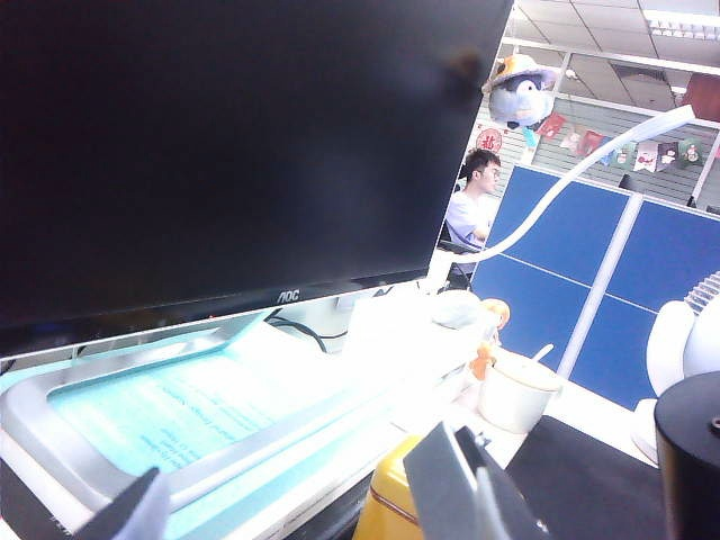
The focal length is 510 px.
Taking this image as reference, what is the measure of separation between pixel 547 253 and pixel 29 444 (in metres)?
2.35

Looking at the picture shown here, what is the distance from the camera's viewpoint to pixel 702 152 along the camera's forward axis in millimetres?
4085

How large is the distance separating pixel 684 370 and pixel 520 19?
17.157 ft

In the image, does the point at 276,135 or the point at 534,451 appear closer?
the point at 276,135

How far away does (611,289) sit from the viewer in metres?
2.23

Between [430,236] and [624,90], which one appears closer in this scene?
[430,236]

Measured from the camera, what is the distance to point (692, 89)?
445.9 centimetres

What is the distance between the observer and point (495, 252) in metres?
0.76

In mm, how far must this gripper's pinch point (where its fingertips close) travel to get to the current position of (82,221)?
180

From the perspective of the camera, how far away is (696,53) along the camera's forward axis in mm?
4330

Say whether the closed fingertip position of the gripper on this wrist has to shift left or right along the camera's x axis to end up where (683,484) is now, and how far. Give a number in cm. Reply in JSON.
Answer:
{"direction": "right", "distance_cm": 11.5}

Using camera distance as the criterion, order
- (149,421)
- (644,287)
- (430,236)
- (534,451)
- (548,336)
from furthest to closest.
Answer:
(548,336) > (644,287) > (534,451) > (430,236) > (149,421)

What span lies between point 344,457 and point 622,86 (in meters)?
5.29

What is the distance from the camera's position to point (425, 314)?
66.0 centimetres

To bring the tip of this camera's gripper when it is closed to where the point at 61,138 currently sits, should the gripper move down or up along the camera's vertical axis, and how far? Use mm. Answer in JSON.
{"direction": "up", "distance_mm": 90}

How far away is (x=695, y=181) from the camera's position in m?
4.13

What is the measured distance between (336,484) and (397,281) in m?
0.21

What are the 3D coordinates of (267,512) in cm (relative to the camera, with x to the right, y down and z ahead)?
(-6.4, 15.1, 32.1)

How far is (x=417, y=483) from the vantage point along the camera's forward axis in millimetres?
161

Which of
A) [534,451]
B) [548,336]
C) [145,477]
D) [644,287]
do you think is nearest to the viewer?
[145,477]

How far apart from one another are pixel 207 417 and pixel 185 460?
0.05 metres

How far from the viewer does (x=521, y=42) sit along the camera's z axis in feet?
16.78

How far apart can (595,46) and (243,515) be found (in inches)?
216.29

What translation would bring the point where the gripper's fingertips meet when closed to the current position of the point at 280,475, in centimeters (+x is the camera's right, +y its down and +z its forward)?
(-4.7, 9.2, 23.2)

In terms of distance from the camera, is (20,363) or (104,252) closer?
(104,252)

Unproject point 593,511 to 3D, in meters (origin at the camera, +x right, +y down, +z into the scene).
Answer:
(0.240, 0.258, 0.551)

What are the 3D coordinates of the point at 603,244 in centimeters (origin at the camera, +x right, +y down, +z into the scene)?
(102.7, -11.7, 225.0)
